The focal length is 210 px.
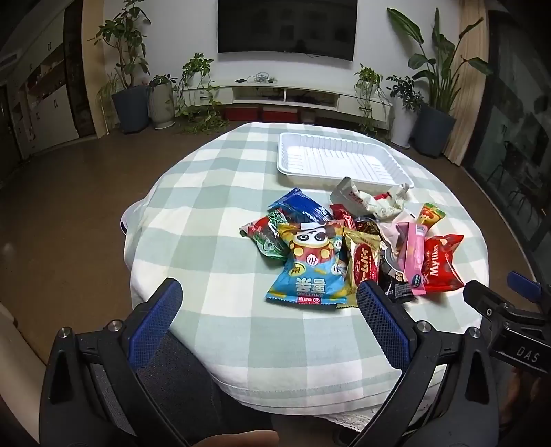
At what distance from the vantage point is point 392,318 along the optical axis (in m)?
0.07

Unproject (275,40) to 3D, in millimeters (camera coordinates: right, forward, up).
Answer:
(51, 1506, 1769)

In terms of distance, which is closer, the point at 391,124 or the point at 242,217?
the point at 242,217

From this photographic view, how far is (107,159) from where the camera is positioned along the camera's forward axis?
1.60 metres

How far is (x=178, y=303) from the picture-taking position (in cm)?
9.5

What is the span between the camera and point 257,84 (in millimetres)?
1752

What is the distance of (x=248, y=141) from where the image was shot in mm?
538

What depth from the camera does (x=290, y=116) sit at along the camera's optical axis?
2.02m

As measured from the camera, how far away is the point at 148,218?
0.30 meters

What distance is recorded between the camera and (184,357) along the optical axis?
18.1 cm

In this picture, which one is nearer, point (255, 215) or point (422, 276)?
point (422, 276)

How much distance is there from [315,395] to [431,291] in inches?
7.42

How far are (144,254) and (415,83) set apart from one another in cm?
275.4

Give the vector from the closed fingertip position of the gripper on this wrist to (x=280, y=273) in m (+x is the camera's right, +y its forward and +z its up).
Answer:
(0.013, 0.119, -0.028)

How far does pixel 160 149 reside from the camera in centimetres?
168.4

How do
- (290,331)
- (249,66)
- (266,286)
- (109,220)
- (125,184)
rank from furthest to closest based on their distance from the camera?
1. (249,66)
2. (125,184)
3. (109,220)
4. (266,286)
5. (290,331)

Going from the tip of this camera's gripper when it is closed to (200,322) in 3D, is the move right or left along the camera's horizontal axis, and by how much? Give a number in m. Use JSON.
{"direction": "left", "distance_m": 0.073}

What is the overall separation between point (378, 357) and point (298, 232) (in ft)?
0.57

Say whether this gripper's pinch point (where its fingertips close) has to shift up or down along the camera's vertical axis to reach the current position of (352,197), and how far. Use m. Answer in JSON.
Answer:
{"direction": "up", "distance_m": 0.071}

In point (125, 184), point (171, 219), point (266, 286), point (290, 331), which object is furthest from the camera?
point (125, 184)

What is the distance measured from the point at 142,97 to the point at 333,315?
256.0 centimetres

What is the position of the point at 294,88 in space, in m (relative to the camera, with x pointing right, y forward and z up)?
(0.236, 1.722, 1.269)

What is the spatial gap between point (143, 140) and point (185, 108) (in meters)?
0.57

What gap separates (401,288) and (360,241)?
7.7 centimetres

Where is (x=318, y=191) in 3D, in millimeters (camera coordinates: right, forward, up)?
(87, 378, 56)

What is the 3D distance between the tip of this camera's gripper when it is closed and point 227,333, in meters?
0.11

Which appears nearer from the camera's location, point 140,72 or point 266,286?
point 266,286
